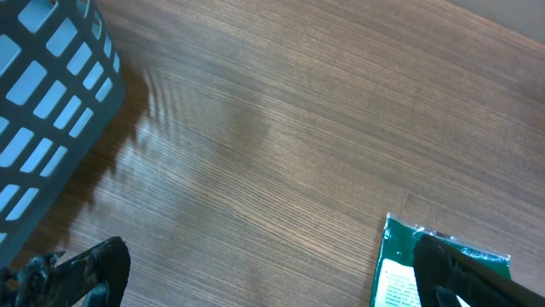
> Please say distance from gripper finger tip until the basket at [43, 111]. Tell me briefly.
The separation between the fingertips and the basket at [43, 111] measures 0.185 meters.
